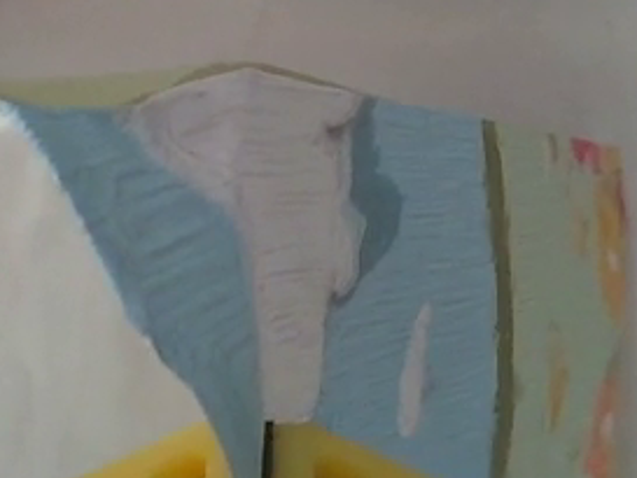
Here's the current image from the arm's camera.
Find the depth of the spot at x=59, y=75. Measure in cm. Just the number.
45

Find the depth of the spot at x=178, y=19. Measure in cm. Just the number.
43

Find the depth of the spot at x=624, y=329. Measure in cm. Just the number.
34

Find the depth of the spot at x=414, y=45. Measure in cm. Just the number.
39

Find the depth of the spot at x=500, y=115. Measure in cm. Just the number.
37

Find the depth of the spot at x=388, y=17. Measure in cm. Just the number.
39

